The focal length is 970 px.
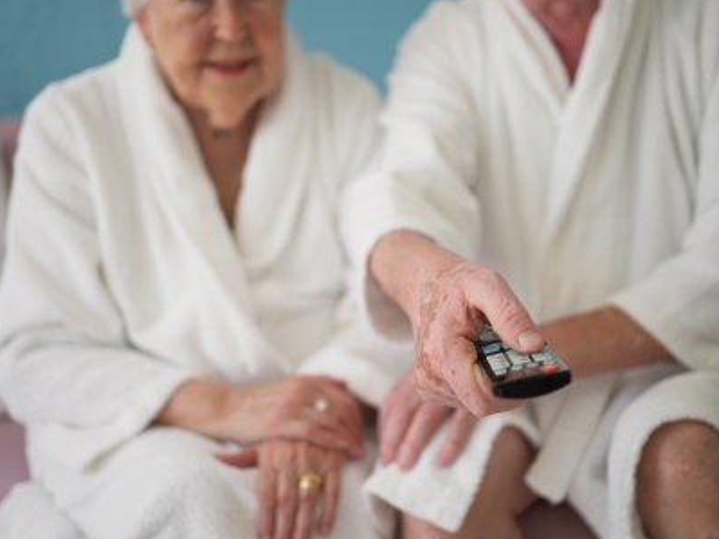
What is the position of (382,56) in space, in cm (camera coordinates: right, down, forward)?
(5, -44, 204)

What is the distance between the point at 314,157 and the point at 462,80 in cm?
26

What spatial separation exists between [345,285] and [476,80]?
38 cm

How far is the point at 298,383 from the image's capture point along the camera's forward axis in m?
1.32

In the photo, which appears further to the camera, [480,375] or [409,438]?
[409,438]

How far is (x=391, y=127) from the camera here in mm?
1509

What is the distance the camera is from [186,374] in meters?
1.36

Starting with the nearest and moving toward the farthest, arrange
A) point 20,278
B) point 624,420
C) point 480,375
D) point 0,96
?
point 480,375
point 624,420
point 20,278
point 0,96

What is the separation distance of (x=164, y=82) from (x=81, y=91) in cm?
13

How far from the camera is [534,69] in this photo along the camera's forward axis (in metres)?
1.43

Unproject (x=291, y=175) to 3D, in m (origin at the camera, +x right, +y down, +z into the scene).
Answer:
(-0.11, -0.15, 1.52)

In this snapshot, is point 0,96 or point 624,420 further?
point 0,96

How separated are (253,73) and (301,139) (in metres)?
0.14

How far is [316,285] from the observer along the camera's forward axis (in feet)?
5.02

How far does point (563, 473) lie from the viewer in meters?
1.27

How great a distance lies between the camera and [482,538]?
3.82ft

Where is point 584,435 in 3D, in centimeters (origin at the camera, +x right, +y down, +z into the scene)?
(30, 22, 129)

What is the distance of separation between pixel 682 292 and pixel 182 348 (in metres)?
0.70

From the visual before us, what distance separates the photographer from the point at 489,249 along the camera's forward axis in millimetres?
1476

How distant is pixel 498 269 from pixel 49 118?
0.71 m

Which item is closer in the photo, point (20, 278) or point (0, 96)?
point (20, 278)

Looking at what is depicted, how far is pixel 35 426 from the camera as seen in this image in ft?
4.73

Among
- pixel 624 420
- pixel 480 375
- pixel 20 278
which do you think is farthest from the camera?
pixel 20 278
